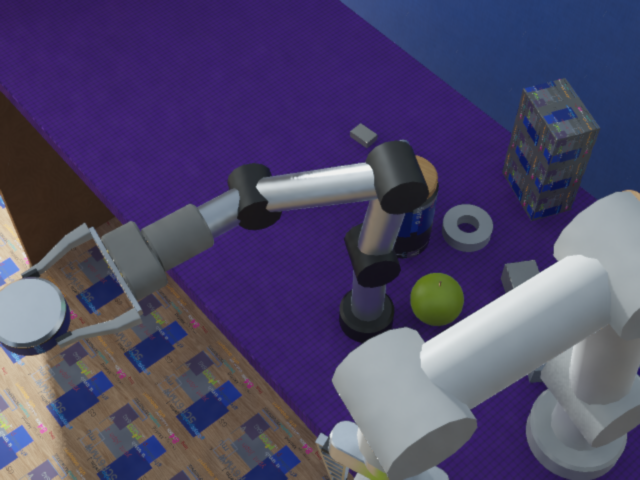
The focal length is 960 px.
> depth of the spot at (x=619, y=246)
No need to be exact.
Looks like 3 ft.
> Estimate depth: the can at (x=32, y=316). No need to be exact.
The can at (x=32, y=316) sits about 3 ft away.
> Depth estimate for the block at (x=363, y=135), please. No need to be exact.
That's 5 ft.
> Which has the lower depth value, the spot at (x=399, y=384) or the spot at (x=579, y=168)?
Closer: the spot at (x=399, y=384)
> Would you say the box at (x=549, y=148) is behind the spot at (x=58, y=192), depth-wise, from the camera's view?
no
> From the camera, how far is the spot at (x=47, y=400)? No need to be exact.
Approximately 7 ft.
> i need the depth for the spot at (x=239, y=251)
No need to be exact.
Estimated at 4 ft.
